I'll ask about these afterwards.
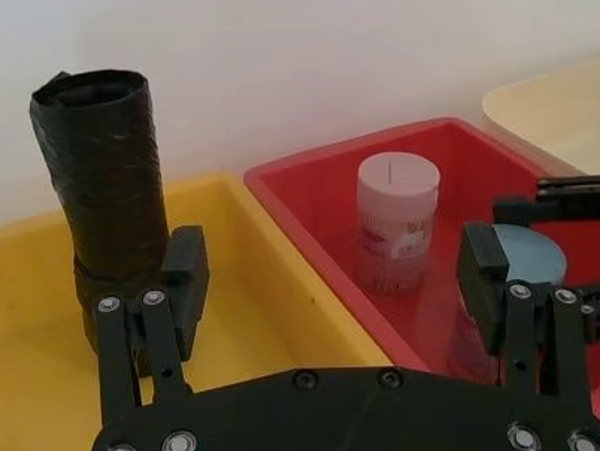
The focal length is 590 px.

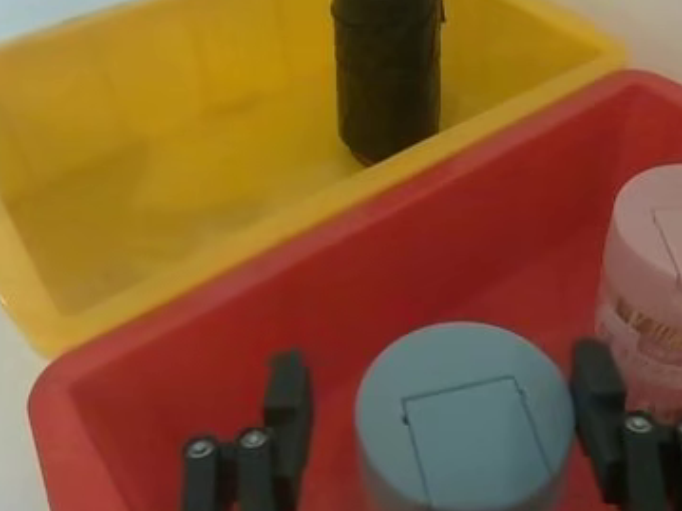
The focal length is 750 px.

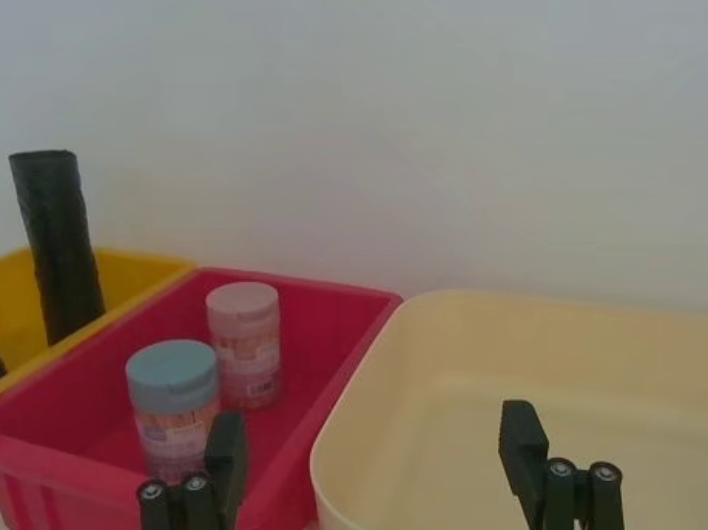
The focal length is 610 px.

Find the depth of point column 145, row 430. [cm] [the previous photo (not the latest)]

Close to 21.8 cm.

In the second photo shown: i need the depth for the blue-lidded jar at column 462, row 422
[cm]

16.1 cm.

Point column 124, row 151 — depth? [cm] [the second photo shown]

Close to 36.7 cm.

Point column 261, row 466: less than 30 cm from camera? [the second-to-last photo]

Yes

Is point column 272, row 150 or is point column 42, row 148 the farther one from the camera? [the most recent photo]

The farther one is point column 42, row 148.

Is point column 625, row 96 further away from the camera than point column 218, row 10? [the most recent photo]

No

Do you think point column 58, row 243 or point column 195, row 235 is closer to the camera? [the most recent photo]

Point column 58, row 243 is in front.

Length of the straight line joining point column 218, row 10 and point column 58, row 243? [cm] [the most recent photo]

Around 21.6 cm, point to point.

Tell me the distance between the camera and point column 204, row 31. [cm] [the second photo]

35.3 cm.

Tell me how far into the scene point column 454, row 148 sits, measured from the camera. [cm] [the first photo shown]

It's about 44.7 cm away.

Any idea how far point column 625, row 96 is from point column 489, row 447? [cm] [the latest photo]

Approximately 24.3 cm.

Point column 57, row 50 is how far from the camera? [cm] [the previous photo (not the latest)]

32.5 cm, roughly.

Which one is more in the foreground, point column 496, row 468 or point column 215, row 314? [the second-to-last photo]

Closer: point column 496, row 468

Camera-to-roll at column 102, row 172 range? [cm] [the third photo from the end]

About 25.5 cm.

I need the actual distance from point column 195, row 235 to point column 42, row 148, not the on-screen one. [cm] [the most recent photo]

About 17.7 cm.

